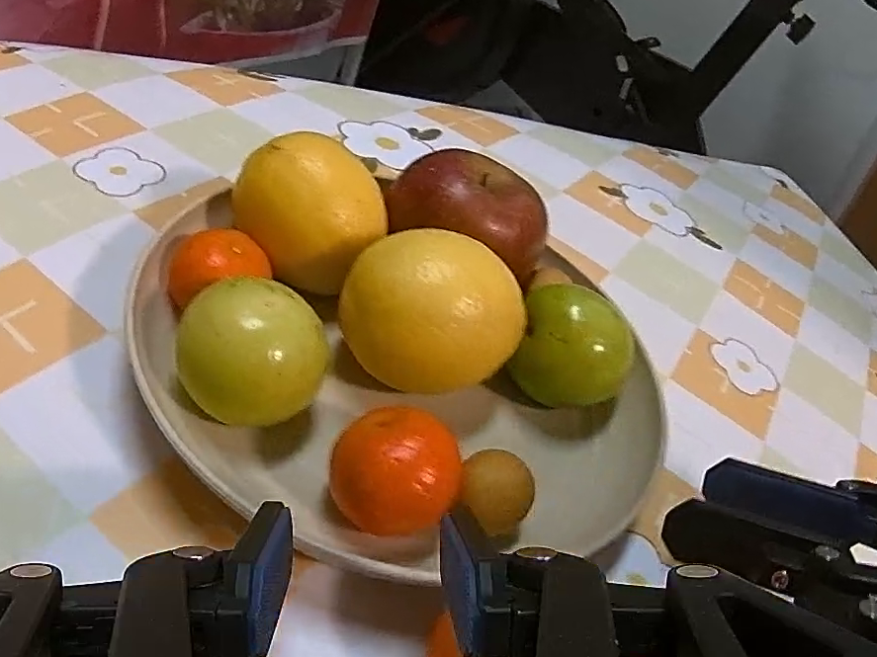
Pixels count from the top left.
- the small orange fruit at 395,470 depth from viewpoint: 8 inches
- camera-to-red apple distance: 11 inches
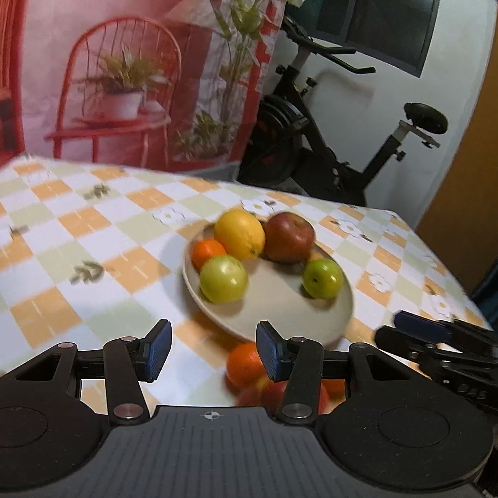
- the beige plate depth from viewpoint: 12 inches
- camera-to-yellow fruit at 238,230 distance: 12 inches
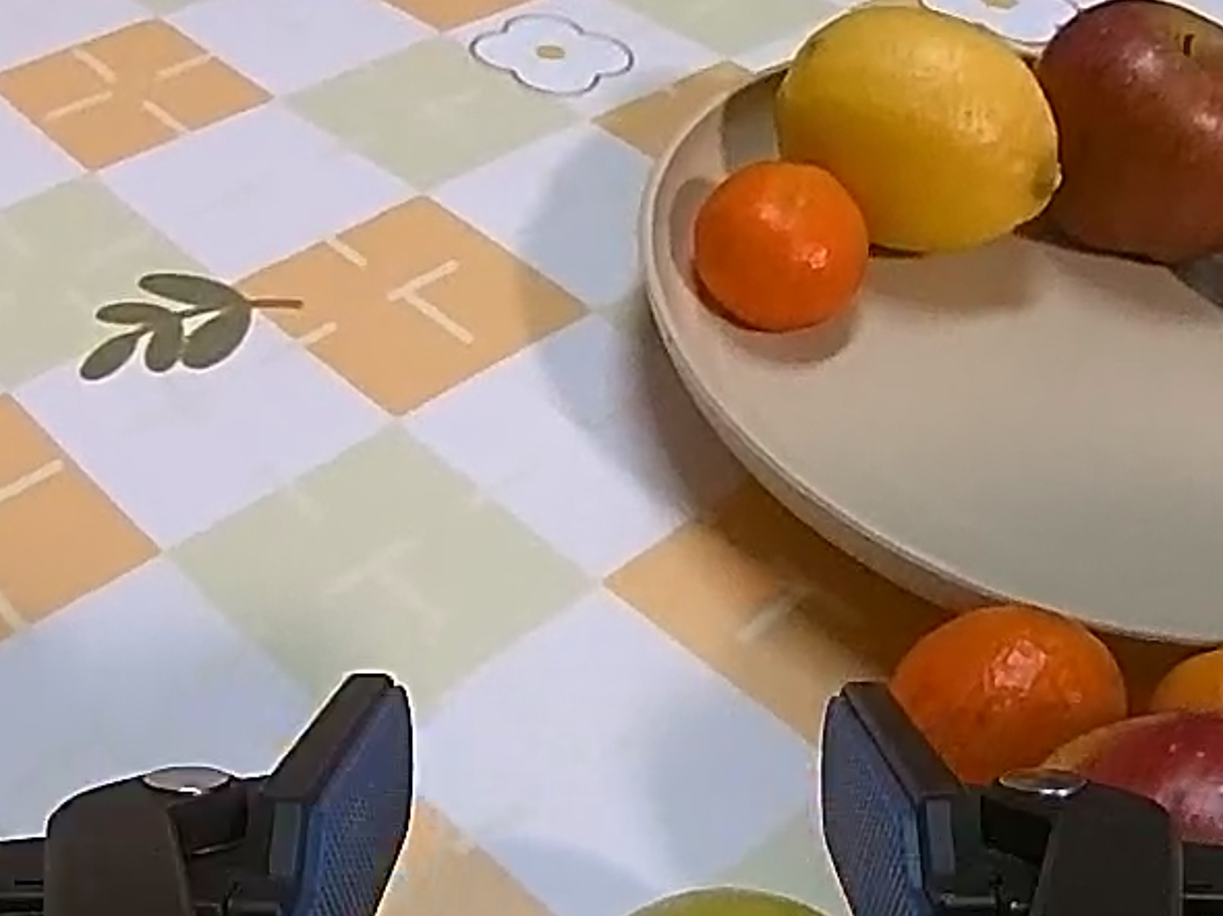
- the yellow-green fruit at 923,110 depth from viewpoint: 13 inches
- camera-to-beige plate distance: 13 inches
